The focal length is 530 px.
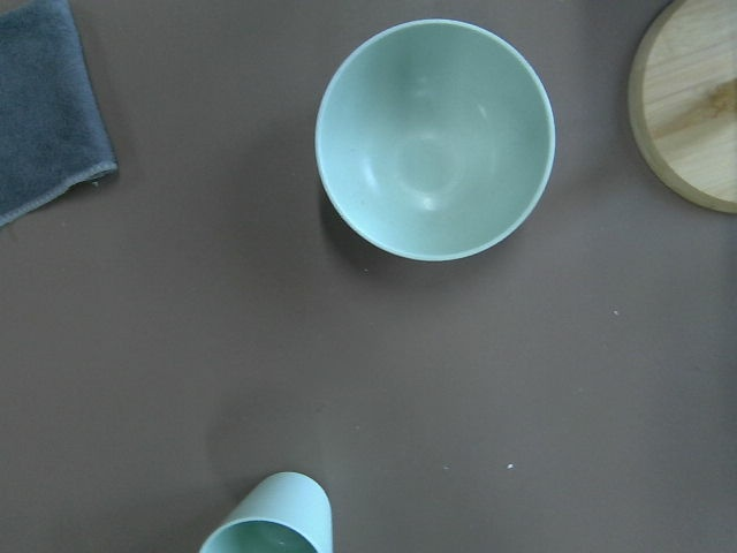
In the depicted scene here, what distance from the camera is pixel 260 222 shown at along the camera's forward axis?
1.192 feet

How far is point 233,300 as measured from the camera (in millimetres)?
368

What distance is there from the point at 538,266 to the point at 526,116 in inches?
3.96

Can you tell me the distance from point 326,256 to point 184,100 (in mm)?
143

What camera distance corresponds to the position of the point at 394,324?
36.3cm

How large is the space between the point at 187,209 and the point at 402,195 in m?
0.15

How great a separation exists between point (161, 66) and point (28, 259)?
164mm

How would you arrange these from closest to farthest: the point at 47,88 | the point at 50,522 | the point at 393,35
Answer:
the point at 393,35
the point at 47,88
the point at 50,522

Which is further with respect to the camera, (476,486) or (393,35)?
(476,486)

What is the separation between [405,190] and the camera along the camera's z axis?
0.35 metres

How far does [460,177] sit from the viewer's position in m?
0.34

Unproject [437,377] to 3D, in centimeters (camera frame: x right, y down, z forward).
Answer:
(4.6, 7.0, 36.3)

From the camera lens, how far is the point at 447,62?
0.31 metres

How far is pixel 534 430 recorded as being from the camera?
362mm

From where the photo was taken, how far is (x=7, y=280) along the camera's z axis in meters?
0.37

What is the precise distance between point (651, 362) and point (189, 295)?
0.32 meters

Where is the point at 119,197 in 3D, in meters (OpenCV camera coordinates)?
(-0.173, -0.053, 0.367)

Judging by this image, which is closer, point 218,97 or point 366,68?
point 366,68

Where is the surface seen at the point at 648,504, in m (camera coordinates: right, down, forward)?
(0.189, 0.156, 0.360)

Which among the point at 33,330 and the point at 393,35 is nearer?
the point at 393,35

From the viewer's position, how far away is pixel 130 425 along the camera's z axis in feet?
1.23

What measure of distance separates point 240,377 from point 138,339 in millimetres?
76

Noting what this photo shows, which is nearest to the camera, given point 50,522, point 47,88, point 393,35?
point 393,35
